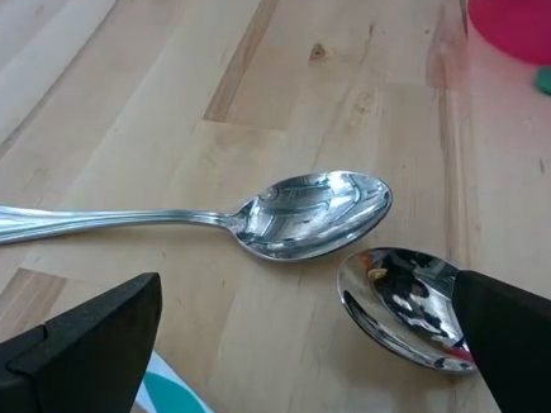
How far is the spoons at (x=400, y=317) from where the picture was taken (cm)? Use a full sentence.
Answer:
Along the camera's viewing axis, the spoons at (x=400, y=317) is 12.8 centimetres out.
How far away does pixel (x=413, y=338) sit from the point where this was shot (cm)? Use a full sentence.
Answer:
Looking through the camera, pixel (x=413, y=338) is about 12.5 centimetres away.
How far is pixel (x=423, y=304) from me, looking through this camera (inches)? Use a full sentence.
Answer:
Pixel (x=423, y=304) is at a depth of 5.1 inches.
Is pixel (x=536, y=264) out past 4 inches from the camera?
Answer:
Yes.
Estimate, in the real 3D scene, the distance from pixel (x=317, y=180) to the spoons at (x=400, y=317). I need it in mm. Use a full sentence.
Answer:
The distance from pixel (x=317, y=180) to the spoons at (x=400, y=317) is 58 millimetres.
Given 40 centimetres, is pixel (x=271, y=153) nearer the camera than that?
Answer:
Yes.
